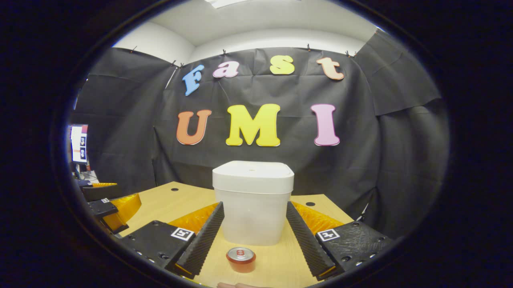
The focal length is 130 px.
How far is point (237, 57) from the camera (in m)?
0.910
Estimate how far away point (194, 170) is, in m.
0.857
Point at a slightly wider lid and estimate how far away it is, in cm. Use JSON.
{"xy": [241, 176], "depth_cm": 27.5}
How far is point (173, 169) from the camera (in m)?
0.896
